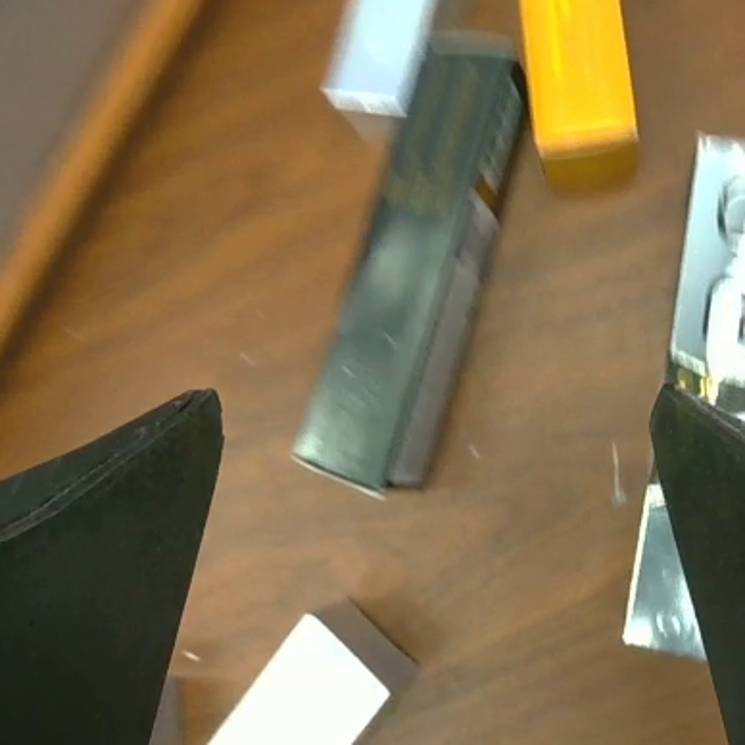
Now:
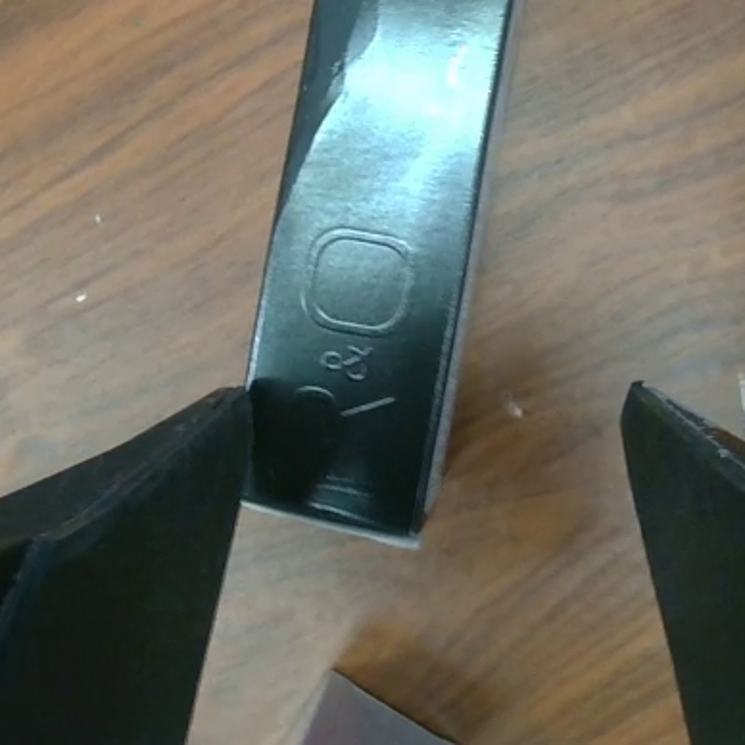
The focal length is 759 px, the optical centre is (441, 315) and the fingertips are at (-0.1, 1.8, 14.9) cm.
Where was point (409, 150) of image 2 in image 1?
[406, 279]
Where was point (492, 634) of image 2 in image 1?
[445, 591]
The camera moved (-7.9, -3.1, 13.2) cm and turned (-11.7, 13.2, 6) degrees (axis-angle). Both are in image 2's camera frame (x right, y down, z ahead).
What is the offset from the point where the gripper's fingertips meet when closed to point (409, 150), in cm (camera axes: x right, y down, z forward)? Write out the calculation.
Match in image 1: (406, 279)
Lens distortion: small
With the camera's turn undone = (406, 279) rotated by (11.7, -13.2, -6) degrees = (209, 129)
Shift in x = 209 - 409 = -200 px
Pixels from centre = 209 - 441 = -232 px
Depth = (focal length * move right - pixels from centre * move ahead) / shift = (759 * (-7.9) - (-232) * 13.2) / (-200) = (-5996.1 - (-3062.4)) / (-200) = -2933.7 / (-200) = 14.7 cm
Right of the camera = (x - centre x) * depth / focal length = (409 - 441) * 14.7 / 759 = -0.6 cm
Down from the camera = (y - centre y) * depth / focal length = (150 - 315) * 14.7 / 759 = -3.2 cm
From the fingertips = (right, down, depth) - fingertips = (-0.6, -3.2, 14.7) - (-0.1, 1.8, 14.9) = (-0.5, -5.0, -0.2) cm
If I closed now, would that point be between the fingertips? no
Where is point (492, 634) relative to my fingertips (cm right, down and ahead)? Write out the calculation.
Match in image 1: (445, 591)
Lens distortion: small
With the camera's turn undone = (445, 591) rotated by (11.7, -13.2, -6) degrees = (292, 436)
Shift in x = 292 - 492 = -200 px
Pixels from centre = 292 - 441 = -149 px
Depth = (focal length * move right - pixels from centre * move ahead) / shift = (759 * (-7.9) - (-149) * 13.2) / (-200) = (-5996.1 - (-1966.8)) / (-200) = -4029.3 / (-200) = 20.1 cm
Right of the camera = (x - centre x) * depth / focal length = (492 - 441) * 20.1 / 759 = 1.4 cm
Down from the camera = (y - centre y) * depth / focal length = (634 - 315) * 20.1 / 759 = 8.4 cm
From the fingertips = (right, down, depth) - fingertips = (1.4, 8.4, 20.1) - (-0.1, 1.8, 14.9) = (1.5, 6.6, 5.2) cm
If I closed now, would that point be between the fingertips? no
